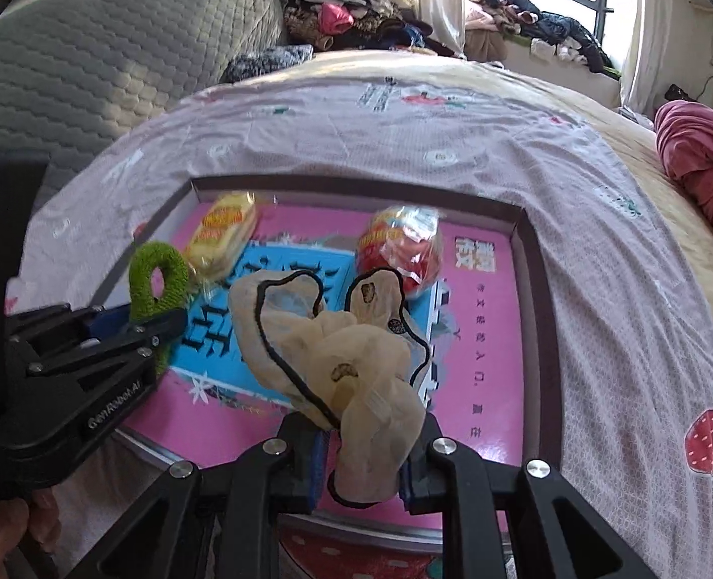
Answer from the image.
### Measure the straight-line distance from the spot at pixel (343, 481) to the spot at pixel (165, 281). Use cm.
Close to 16.5 centimeters.

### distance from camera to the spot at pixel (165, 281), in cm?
The depth is 17.4 centimeters.

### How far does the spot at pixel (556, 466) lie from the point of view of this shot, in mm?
98 millimeters or so.

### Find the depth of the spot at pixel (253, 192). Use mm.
262 millimeters from the camera.

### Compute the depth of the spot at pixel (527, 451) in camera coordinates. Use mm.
It's 124 millimeters away.

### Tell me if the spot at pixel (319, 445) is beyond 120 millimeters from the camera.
no

